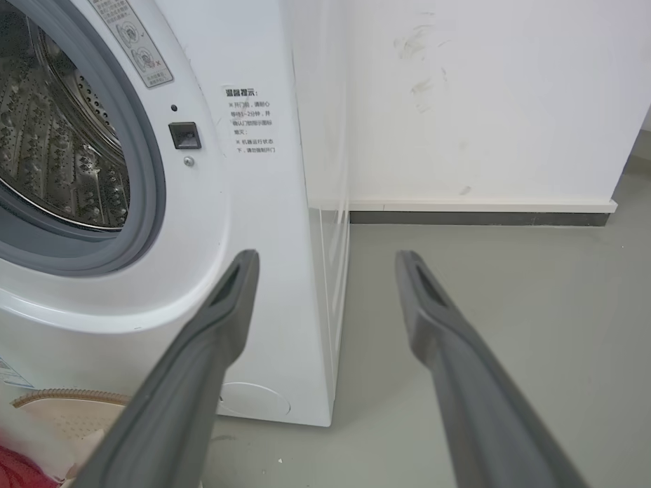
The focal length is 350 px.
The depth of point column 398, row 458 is 51.0 cm.
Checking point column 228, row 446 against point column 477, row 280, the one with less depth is point column 228, row 446.
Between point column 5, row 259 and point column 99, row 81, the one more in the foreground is point column 99, row 81.
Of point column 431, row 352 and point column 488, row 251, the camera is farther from point column 488, row 251.
